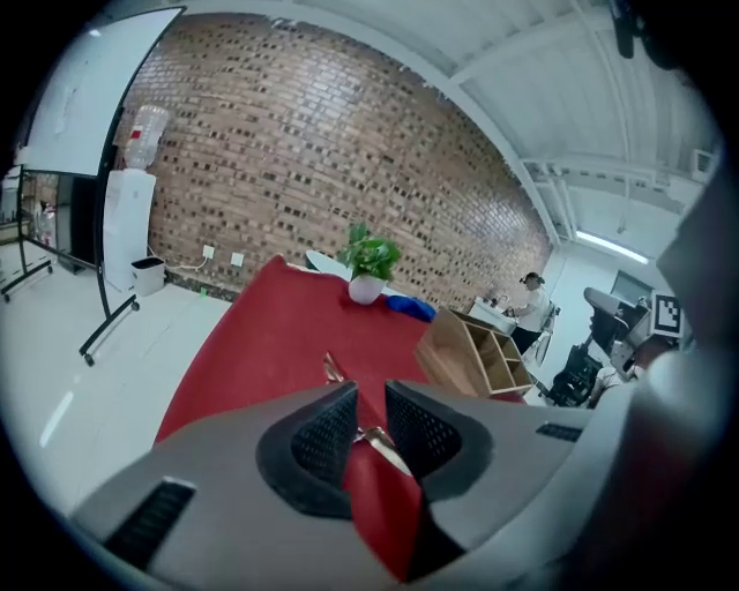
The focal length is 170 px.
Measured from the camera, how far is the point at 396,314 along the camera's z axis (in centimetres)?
57.9

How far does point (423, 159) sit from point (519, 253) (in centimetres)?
258.9

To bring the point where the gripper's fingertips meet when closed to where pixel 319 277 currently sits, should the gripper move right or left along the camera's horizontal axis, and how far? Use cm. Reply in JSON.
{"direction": "left", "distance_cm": 18.3}

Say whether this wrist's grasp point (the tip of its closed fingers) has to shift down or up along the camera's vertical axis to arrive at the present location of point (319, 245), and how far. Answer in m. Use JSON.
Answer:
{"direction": "up", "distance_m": 0.507}

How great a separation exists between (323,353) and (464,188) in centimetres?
232.0

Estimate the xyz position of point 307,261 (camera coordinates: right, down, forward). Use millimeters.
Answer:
(-404, -204, 1048)

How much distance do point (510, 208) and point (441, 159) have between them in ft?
5.083

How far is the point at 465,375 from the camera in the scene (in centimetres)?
25.7

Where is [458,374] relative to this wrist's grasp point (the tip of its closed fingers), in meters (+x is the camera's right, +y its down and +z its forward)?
(0.142, 0.087, 0.159)

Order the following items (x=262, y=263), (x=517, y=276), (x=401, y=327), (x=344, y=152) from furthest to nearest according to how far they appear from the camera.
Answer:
(x=517, y=276), (x=262, y=263), (x=344, y=152), (x=401, y=327)

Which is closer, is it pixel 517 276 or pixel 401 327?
pixel 401 327

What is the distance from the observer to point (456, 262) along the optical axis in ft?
7.193

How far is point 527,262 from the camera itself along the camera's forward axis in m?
2.903

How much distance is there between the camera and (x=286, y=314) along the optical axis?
330 millimetres

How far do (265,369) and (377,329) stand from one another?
280mm

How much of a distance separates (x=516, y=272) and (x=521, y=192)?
5.062 feet

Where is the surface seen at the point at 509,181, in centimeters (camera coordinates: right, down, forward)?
(204.0, -166.8, 192.5)

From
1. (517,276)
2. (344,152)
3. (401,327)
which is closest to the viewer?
(401,327)

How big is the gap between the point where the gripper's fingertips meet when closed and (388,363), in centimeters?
23.9

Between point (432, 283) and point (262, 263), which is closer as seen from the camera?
point (262, 263)

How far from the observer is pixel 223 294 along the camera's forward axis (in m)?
1.438

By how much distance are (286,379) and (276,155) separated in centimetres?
168.2

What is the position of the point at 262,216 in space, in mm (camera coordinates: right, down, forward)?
(-942, -668, 1288)

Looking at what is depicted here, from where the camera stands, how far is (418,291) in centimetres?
219.7

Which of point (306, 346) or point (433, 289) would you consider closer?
point (306, 346)

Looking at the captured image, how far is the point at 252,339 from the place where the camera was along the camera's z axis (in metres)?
0.235

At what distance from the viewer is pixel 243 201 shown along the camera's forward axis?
117.5 centimetres
